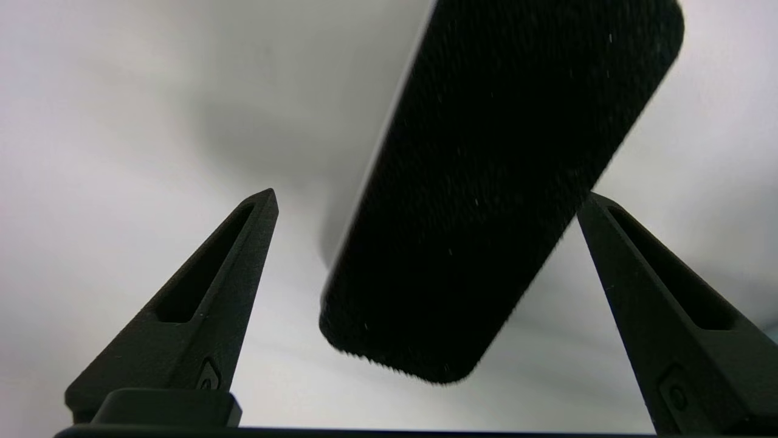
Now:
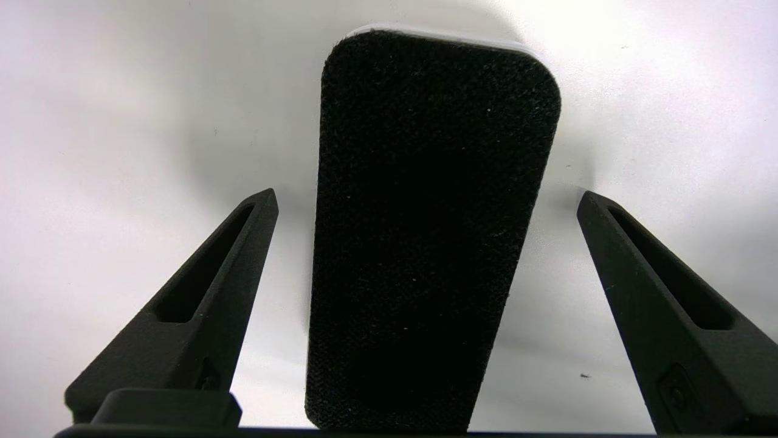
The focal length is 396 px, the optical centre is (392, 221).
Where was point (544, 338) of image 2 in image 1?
[586, 287]
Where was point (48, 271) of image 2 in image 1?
[94, 196]
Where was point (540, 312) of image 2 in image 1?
[585, 260]
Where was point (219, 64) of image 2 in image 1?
out of view
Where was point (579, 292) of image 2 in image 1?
hidden
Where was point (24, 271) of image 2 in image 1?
[70, 196]
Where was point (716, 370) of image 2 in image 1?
on the gripper
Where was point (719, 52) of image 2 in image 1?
out of view
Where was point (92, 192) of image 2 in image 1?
[143, 115]
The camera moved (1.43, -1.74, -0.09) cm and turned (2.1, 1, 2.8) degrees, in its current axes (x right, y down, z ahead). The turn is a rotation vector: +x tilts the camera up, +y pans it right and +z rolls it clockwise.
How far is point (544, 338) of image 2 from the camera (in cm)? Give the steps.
Same point in image 1: (586, 287)
Lens distortion: small
Corrected for the turn = (586, 287) rotated by (-2.1, -1, -2.8) degrees = (582, 292)
Parallax in y = 292 - 338 = -46 px
Pixels from centre = 292 - 221 = 71 px
Depth = (focal length × move down - pixels from centre × move ahead) / parallax = (396 × (-1.74) - 71 × (-0.09)) / (-46) = (-689.04 - (-6.39)) / (-46) = -682.65 / (-46) = 14.8 cm
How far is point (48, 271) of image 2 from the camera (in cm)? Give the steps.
Same point in image 1: (94, 196)
Lens distortion: small
Corrected for the turn = (94, 196) rotated by (-2.1, -1, -2.8) degrees = (83, 225)
Parallax in y = 225 - 271 = -46 px
Pixels from centre = 225 - 221 = 4 px
Depth = (focal length × move down - pixels from centre × move ahead) / parallax = (396 × (-1.74) - 4 × (-0.09)) / (-46) = (-689.04 - (-0.36)) / (-46) = -688.68 / (-46) = 15.0 cm
